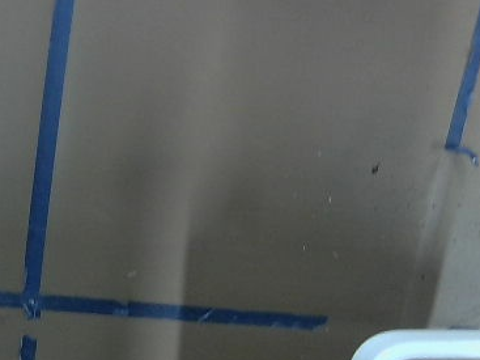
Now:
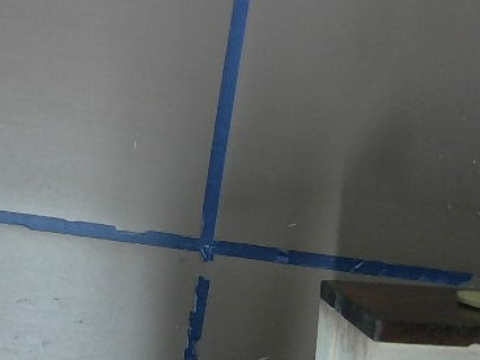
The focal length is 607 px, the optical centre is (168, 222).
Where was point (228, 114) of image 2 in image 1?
[52, 147]
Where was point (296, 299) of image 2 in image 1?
[138, 355]
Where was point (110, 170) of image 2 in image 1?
out of view
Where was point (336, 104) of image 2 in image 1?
[180, 136]
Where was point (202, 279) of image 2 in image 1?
[27, 339]
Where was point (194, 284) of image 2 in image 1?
[17, 345]
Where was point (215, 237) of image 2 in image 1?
[41, 291]
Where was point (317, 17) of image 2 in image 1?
[155, 34]
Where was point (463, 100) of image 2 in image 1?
[318, 132]
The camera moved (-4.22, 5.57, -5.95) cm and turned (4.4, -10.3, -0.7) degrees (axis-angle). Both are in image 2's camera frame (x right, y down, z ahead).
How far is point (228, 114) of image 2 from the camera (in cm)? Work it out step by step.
Same point in image 1: (52, 147)
Lens distortion: small
Without the rotation = (52, 147) rotated by (-4.4, 10.3, 0.7) degrees = (164, 194)
Shift in y = 194 − 114 = 80 px
Pixels from centre = 194 − 222 = -28 px
Depth = (focal length × move down − pixels from centre × move ahead) / shift = (607 × 5.57 − (-28) × (-5.95)) / 80 = (3380.99 − 166.6) / 80 = 3214.39 / 80 = 40.2 cm
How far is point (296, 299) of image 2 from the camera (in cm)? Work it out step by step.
Same point in image 1: (138, 355)
Lens distortion: small
Without the rotation = (138, 355) rotated by (-4.4, 10.3, 0.7) degrees = (246, 406)
Shift in y = 406 − 299 = 107 px
Pixels from centre = 406 − 222 = 184 px
Depth = (focal length × move down − pixels from centre × move ahead) / shift = (607 × 5.57 − 184 × (-5.95)) / 107 = (3380.99 − (-1094.8)) / 107 = 4475.79 / 107 = 41.8 cm
